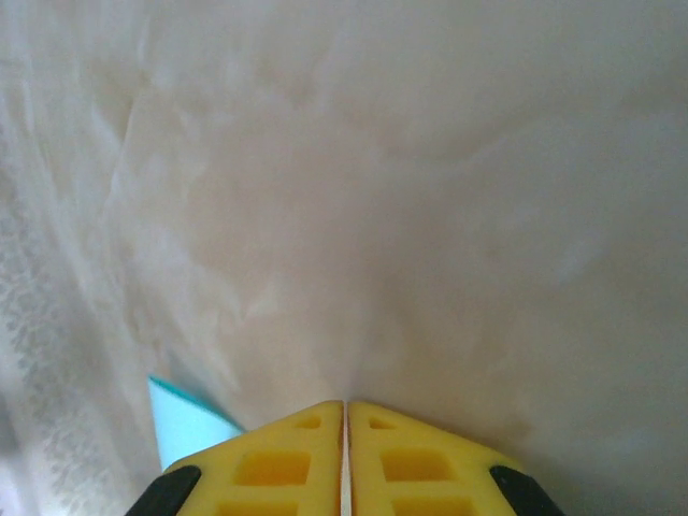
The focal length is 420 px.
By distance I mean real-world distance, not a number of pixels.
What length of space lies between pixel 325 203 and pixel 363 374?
0.120ft

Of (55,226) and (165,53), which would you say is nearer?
(165,53)

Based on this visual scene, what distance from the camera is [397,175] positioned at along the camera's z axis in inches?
2.87

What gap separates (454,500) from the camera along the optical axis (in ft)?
0.189

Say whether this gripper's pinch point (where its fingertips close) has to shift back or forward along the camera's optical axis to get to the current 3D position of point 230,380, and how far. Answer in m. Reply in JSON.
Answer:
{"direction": "forward", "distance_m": 0.036}

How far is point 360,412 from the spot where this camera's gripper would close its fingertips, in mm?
12

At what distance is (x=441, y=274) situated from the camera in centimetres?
7.1

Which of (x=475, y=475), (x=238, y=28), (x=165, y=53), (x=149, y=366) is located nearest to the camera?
(x=475, y=475)

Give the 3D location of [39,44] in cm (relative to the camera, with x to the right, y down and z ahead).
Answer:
(-12.8, -9.1, 17.6)

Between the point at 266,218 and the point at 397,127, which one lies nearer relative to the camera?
the point at 397,127

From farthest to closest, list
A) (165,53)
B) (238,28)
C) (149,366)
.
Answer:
(149,366) > (165,53) > (238,28)

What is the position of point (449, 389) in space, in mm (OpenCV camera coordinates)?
(19, 23, 75)

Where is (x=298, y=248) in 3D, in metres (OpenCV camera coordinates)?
(-0.010, -0.003, 0.094)

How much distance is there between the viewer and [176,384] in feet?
0.519

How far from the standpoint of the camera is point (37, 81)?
7.41 inches

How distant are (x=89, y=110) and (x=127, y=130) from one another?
3.2 cm

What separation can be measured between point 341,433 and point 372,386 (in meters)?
0.015

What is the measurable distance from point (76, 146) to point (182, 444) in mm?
127

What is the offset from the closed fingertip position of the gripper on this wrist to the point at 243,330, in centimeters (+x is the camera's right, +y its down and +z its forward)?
(-2.9, -1.6, 2.4)

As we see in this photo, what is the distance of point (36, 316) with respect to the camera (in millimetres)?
310

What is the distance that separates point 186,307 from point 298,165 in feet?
0.244

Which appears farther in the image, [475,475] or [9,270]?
[9,270]

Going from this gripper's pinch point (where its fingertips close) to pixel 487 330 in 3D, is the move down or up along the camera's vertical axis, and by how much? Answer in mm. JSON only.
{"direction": "up", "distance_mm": 24}

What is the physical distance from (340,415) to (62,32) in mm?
172

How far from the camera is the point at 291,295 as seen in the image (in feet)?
0.327

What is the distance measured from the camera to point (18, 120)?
22.3cm

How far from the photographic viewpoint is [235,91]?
96 mm
